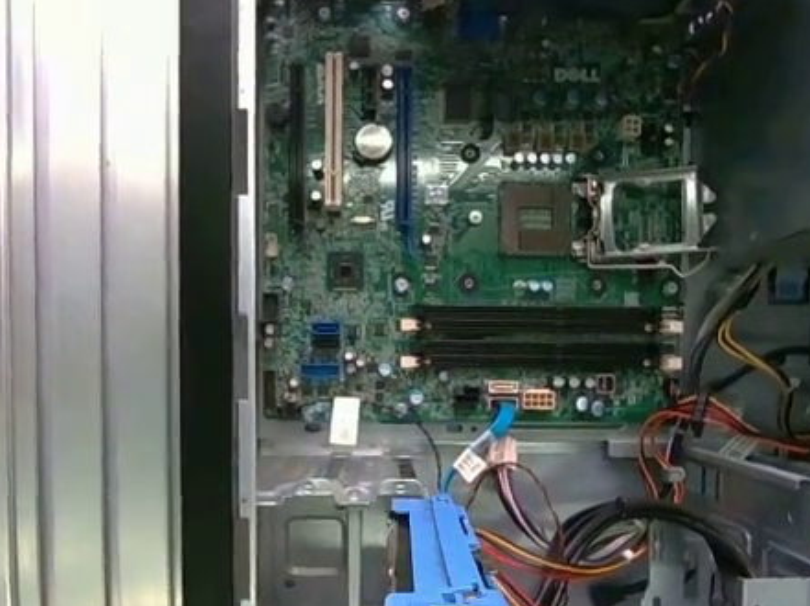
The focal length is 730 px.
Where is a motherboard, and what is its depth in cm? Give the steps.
Location: (441, 140)
Edges: (469, 420), (477, 14)
Apparent size = sqrt((477 - 469)^2 + (420 - 14)^2) = 406 px
Actual size: about 23.1 cm
Depth = focal length * actual size / apparent size = 730 * 23.1 / 406 = 41.5 cm
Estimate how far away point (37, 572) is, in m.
0.437
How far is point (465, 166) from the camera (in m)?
0.416
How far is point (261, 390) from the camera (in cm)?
41.5
